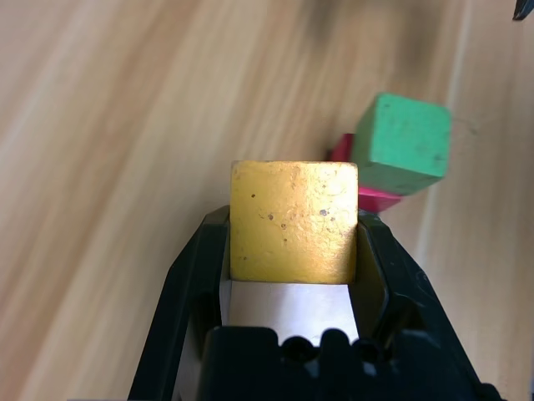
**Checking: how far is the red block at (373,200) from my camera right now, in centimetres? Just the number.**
21.2

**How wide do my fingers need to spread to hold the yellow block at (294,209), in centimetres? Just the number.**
4.0

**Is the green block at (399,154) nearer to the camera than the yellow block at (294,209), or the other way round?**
yellow block

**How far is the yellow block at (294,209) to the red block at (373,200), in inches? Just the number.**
4.8

